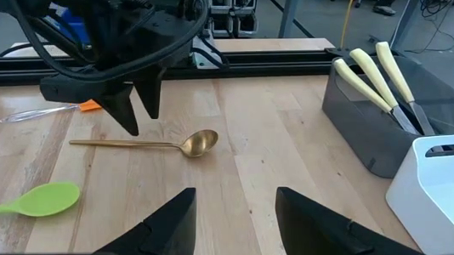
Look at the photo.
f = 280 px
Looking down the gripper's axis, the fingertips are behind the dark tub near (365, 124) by 25.5 cm.
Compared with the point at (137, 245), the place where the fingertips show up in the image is higher.
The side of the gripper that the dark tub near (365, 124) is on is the right.
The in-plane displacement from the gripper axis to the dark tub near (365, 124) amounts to 19.4 cm to the right and 3.7 cm down.
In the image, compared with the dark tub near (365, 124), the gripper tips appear lower.
